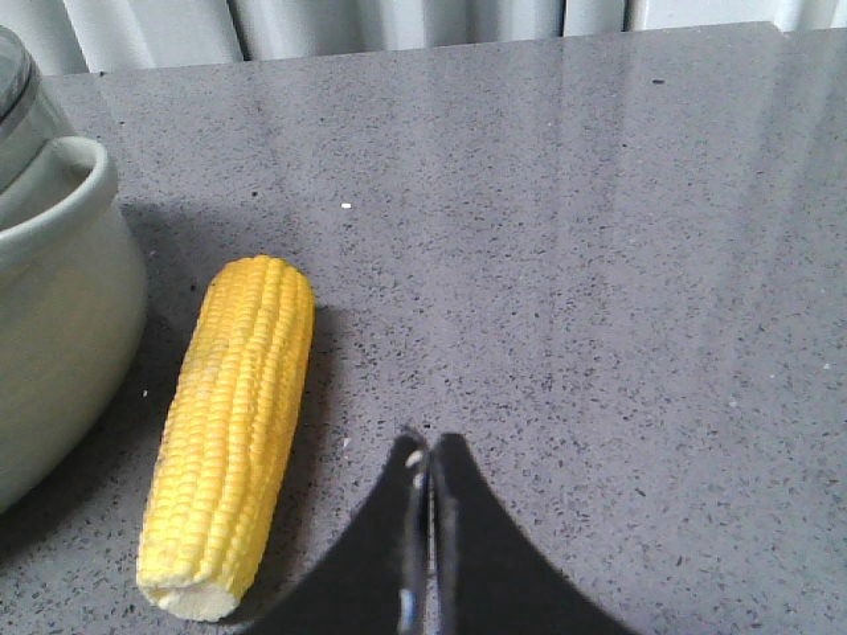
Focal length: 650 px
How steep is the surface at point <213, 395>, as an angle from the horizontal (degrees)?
5
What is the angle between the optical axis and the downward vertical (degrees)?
47
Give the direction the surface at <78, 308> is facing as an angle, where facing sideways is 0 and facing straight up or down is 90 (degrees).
1
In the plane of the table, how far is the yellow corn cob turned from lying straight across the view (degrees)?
89
